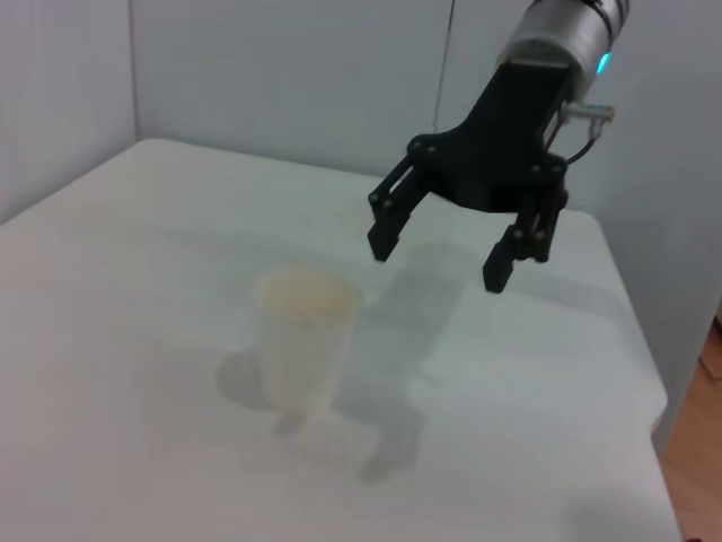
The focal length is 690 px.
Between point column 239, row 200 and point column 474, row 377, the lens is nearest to point column 474, row 377.
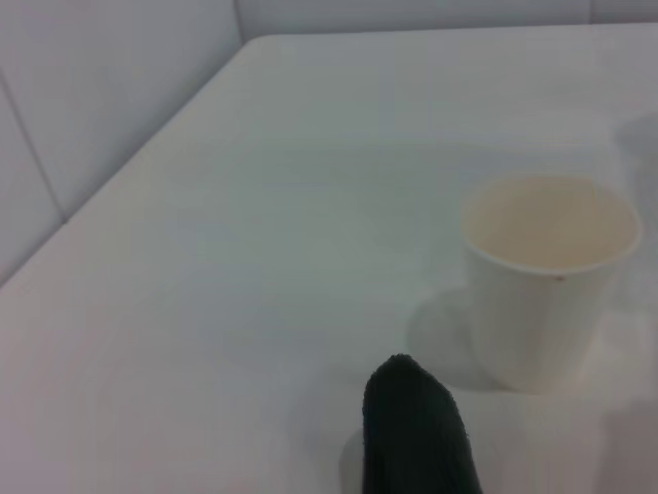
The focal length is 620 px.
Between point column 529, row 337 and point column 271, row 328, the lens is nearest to point column 529, row 337.
